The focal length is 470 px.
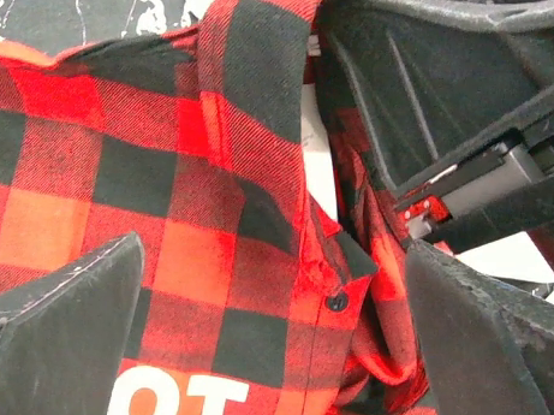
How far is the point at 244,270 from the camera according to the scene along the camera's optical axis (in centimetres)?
23.3

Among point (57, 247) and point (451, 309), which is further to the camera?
point (57, 247)

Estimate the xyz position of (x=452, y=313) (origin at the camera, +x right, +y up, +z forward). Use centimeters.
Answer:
(4.0, -2.4, 10.8)

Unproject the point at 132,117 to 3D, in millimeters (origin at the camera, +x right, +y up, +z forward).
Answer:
(-64, 40, 207)

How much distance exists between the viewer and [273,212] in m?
0.206

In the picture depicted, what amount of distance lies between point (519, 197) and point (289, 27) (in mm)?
84

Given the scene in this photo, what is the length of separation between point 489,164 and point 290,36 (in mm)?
72

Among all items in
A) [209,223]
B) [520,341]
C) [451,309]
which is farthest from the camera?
[209,223]

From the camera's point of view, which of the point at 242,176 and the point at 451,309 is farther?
the point at 242,176

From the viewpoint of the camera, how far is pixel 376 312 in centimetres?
27.2

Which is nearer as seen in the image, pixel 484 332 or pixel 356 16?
pixel 484 332

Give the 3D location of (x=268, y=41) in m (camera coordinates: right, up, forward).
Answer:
(-0.003, 0.054, 0.152)

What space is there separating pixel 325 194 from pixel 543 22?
143mm

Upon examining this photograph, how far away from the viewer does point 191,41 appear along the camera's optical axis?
0.182 metres

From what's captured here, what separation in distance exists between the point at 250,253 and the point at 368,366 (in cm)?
9.9

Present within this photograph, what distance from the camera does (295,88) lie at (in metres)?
0.156

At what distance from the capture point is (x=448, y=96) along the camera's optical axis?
0.141 m

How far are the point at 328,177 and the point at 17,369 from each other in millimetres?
180

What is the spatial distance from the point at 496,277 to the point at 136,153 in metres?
0.321

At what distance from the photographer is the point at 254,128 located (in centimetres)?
17.3

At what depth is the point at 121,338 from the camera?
0.436 feet

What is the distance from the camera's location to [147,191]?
22.1 centimetres

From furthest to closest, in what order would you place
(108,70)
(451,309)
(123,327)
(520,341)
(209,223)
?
(209,223) > (108,70) > (123,327) > (451,309) > (520,341)
